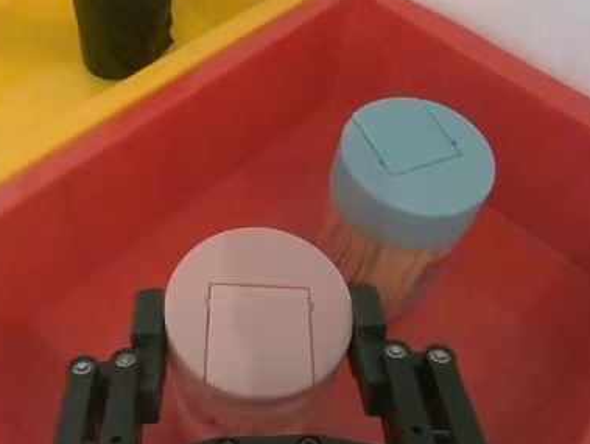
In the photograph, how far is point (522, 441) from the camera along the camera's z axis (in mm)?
246

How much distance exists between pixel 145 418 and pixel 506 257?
0.641 ft

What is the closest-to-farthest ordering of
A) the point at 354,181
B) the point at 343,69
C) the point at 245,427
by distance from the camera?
1. the point at 245,427
2. the point at 354,181
3. the point at 343,69

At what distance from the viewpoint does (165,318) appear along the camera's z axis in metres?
0.159

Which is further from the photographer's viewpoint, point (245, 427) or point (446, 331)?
point (446, 331)

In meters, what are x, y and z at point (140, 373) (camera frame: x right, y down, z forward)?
(-0.038, 0.037, 0.148)

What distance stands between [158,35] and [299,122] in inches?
3.39

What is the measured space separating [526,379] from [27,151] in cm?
21.3

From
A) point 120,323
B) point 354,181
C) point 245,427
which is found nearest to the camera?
point 245,427

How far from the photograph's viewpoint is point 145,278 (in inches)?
10.25

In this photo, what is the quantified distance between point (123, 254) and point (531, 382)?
0.175m

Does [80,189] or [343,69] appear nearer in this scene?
[80,189]

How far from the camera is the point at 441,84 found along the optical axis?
0.283 meters

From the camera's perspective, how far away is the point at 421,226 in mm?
197

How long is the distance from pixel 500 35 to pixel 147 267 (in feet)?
0.633

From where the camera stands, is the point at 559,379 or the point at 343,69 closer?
the point at 559,379

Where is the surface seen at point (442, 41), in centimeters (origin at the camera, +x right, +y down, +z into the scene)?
(6.5, -8.0, 27.2)

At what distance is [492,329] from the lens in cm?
26.9

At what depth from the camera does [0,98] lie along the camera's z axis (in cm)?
30.0

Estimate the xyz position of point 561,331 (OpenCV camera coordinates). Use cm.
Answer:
(11.1, 4.5, 27.3)

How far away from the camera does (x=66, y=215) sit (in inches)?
8.75

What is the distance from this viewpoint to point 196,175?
0.274 metres

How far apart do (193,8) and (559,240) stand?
237 millimetres
